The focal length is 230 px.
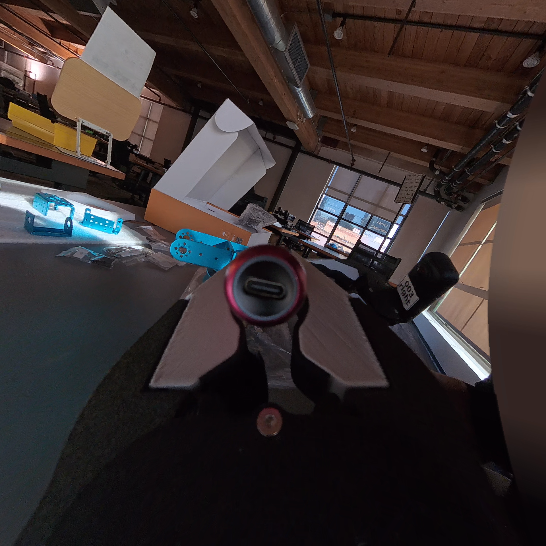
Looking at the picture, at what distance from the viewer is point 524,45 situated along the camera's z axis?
7.677 ft

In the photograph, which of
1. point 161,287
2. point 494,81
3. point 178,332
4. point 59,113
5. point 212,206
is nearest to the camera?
point 178,332

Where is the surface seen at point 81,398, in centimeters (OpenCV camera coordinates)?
(-12.7, 8.3, 15.2)

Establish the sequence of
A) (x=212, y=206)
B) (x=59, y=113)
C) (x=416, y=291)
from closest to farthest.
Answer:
(x=416, y=291) → (x=212, y=206) → (x=59, y=113)

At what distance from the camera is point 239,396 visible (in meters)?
0.203

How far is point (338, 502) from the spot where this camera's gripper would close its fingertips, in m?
0.125

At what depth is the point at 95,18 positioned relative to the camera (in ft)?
14.925

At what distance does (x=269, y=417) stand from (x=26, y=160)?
146.6 centimetres

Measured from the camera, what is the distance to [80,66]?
912mm

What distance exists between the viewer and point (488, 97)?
2.730m

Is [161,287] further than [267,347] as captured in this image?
Yes

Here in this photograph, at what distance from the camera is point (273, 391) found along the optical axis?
230 mm

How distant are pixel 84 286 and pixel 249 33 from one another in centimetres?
407.3

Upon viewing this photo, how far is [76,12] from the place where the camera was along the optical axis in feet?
14.424

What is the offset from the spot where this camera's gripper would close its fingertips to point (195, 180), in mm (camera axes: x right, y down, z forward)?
(-190, -214, 411)

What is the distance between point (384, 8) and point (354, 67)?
0.708 metres

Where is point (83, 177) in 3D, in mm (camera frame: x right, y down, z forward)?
(-920, -464, 1112)

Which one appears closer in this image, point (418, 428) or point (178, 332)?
point (418, 428)

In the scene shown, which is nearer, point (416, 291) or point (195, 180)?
point (416, 291)

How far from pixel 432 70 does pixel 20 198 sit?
4.306 m

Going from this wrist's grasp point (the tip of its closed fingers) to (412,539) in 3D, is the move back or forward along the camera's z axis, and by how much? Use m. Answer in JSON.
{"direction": "back", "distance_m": 0.115}

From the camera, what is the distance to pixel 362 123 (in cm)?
443.3

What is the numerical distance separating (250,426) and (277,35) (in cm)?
399.0

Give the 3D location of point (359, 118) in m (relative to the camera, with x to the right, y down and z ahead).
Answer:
(1.656, -2.945, 4.365)

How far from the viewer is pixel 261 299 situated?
0.085m

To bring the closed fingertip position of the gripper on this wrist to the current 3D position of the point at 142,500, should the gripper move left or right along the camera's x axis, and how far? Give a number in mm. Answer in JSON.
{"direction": "left", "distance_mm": 23}
